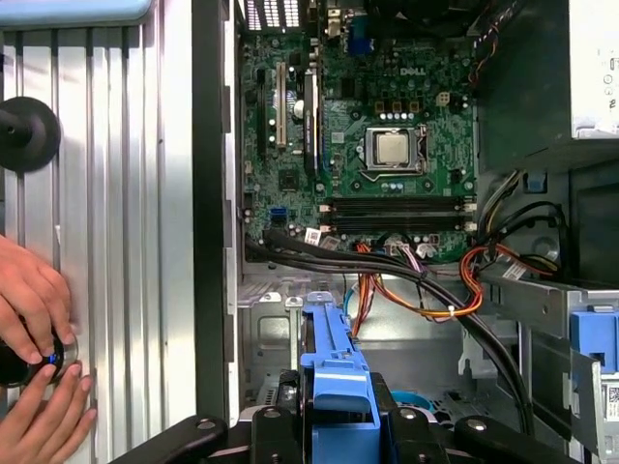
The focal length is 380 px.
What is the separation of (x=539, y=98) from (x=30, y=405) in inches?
20.98

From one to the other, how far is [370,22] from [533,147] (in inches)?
6.82

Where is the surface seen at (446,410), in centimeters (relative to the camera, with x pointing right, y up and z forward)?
(13.7, -17.5, 38.2)

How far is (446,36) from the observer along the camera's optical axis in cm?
35.0

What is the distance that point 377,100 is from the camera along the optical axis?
15.80 inches

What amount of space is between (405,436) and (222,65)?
239mm

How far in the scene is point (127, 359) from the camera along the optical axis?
0.425 m

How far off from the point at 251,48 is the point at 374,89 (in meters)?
0.137

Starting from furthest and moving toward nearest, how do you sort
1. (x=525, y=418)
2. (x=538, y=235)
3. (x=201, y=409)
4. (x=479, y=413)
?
1. (x=538, y=235)
2. (x=479, y=413)
3. (x=525, y=418)
4. (x=201, y=409)

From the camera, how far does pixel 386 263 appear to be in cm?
34.2

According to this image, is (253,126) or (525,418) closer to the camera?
(525,418)

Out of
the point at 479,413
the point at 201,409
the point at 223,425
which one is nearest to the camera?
the point at 223,425

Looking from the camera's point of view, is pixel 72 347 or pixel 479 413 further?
pixel 72 347

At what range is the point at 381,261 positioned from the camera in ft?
1.116

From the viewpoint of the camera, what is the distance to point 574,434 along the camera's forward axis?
25.5cm

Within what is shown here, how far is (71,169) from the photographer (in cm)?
42.3

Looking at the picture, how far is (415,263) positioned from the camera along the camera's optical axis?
0.355m

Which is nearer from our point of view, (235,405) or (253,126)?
(235,405)

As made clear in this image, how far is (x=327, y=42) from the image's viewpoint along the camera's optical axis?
398 mm

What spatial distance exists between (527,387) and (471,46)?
1.101 feet

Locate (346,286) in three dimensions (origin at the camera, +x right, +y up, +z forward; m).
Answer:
(0.034, -0.046, 0.356)

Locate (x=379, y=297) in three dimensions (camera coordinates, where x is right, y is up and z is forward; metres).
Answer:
(0.076, -0.066, 0.418)

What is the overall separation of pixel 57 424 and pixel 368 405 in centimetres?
40.9
